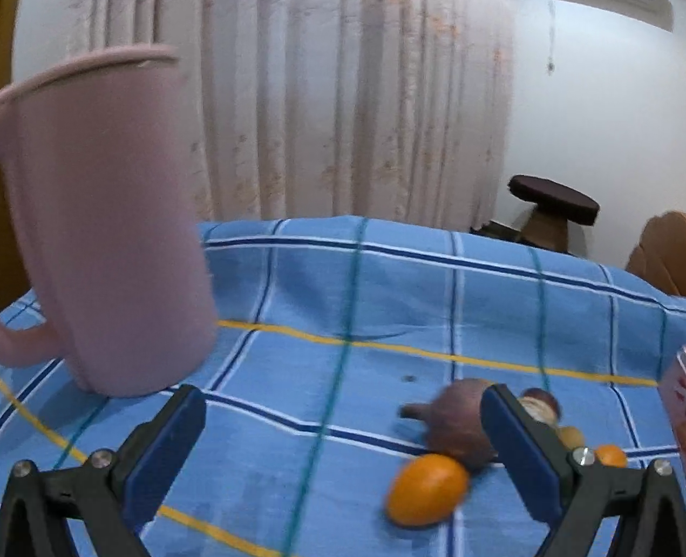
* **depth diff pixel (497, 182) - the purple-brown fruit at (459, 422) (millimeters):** 2054
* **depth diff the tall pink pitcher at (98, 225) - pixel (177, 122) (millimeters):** -29
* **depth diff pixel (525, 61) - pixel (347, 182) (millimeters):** 526
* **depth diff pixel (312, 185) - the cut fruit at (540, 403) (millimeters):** 937
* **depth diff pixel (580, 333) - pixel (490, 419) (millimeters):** 125
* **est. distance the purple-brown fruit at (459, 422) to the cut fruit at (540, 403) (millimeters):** 63
